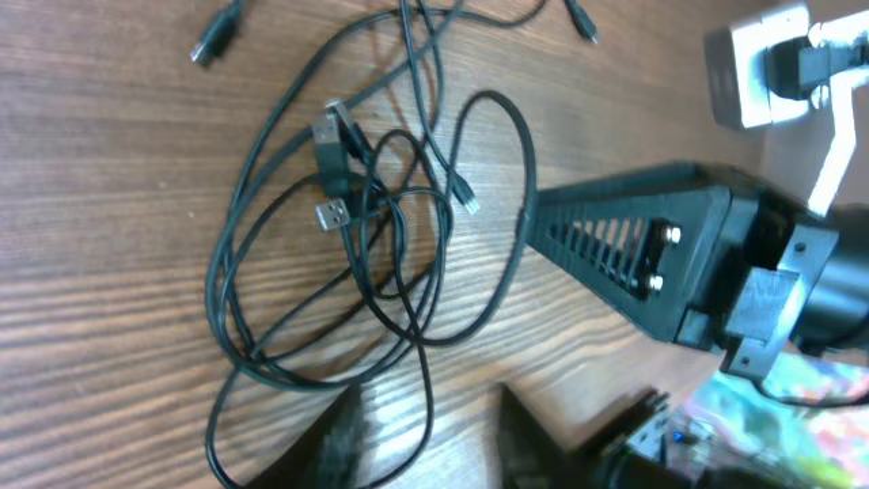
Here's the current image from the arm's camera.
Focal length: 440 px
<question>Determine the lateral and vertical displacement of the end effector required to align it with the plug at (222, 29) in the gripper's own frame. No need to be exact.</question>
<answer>left by 86 mm, then up by 73 mm</answer>
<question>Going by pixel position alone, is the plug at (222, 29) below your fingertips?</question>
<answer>no</answer>
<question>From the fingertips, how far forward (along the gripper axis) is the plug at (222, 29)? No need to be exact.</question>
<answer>127 mm</answer>
